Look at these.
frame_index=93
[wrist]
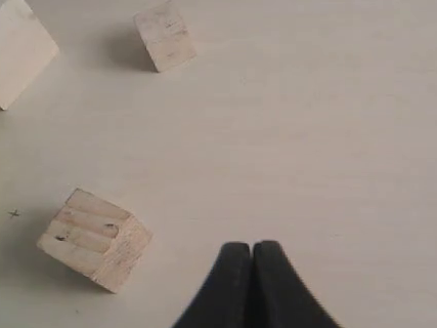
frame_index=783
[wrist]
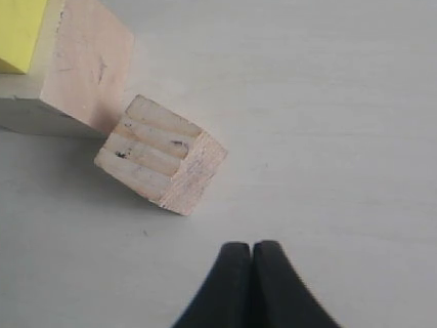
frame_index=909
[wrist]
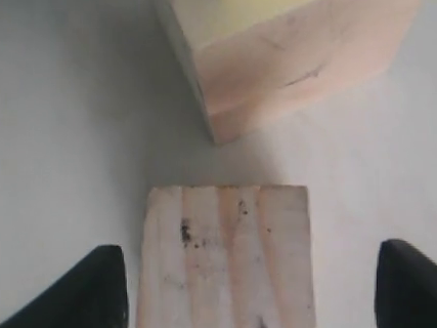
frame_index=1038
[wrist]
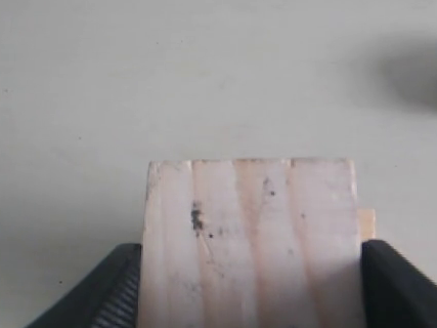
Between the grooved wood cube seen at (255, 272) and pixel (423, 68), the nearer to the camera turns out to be the grooved wood cube seen at (255, 272).
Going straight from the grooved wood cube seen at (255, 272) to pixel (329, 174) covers 3 cm.
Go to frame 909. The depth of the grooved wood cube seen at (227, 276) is 15 cm.
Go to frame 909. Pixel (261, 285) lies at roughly 14 cm from the camera.
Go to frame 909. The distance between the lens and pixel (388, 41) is 18 cm.
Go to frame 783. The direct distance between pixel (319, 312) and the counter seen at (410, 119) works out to 24 cm.
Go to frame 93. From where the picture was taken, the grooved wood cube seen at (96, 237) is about 35 cm away.
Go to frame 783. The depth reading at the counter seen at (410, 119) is 30 cm.
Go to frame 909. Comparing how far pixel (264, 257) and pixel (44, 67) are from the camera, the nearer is pixel (264, 257).
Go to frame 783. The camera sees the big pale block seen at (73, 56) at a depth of 31 cm.
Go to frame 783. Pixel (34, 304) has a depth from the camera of 35 cm.
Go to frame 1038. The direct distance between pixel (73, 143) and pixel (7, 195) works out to 6 cm.
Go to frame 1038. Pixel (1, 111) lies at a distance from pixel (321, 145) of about 24 cm.
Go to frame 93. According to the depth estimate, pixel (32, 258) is 41 cm from the camera.
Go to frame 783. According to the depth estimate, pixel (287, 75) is 33 cm from the camera.
